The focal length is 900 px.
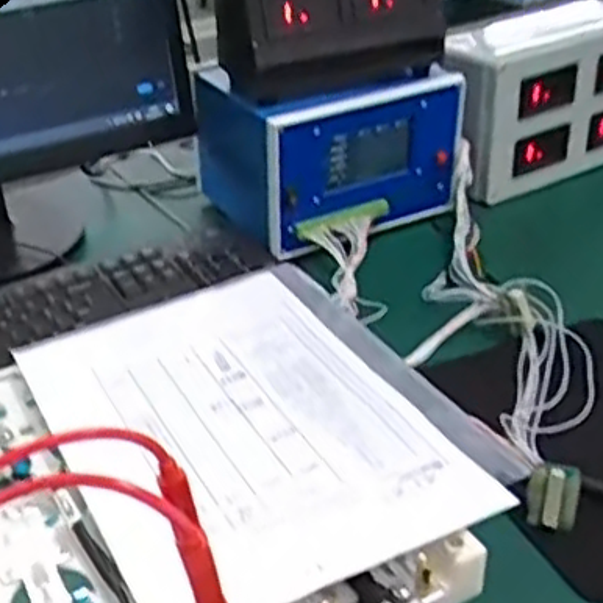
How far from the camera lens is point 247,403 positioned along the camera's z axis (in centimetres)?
41.5

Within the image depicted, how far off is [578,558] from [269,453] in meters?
0.28

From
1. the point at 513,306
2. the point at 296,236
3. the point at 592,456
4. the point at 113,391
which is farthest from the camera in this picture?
the point at 296,236

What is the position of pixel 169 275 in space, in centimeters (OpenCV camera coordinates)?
(-11.3, -2.2, 77.1)

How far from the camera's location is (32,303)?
2.434 ft

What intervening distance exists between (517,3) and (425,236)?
2.08m

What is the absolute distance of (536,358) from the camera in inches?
27.29

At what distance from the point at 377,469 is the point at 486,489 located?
45mm

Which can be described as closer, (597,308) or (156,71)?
(156,71)

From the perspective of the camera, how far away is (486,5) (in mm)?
2779

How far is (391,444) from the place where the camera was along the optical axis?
393mm

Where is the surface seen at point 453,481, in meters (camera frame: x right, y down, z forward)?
(0.062, 0.073, 0.371)

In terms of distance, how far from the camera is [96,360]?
1.451ft

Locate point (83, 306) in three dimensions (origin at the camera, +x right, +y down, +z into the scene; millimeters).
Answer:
(-181, 5, 740)

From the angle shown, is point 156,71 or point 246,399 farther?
point 156,71

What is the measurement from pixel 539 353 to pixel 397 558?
37.1 cm

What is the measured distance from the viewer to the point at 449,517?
1.171 feet

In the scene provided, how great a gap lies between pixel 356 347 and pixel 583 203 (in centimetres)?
62.4

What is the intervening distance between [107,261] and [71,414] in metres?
0.39

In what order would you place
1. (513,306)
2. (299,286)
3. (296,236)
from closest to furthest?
1. (299,286)
2. (513,306)
3. (296,236)

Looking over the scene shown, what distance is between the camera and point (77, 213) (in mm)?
933

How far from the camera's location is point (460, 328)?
2.339ft

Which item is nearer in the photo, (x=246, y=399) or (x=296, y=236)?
(x=246, y=399)
